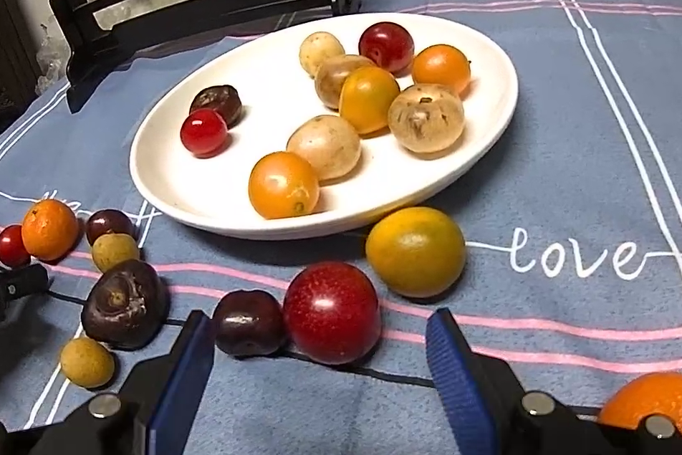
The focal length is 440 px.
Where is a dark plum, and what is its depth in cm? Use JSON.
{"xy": [250, 324], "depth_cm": 17.3}
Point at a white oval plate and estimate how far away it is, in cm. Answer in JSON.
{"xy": [486, 77], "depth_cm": 26.5}
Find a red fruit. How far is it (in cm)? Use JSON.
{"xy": [332, 322], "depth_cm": 15.4}
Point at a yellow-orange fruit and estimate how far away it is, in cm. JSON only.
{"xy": [416, 252], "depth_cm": 17.0}
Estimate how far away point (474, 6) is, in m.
0.37
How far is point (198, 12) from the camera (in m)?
0.45
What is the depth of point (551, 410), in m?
0.07
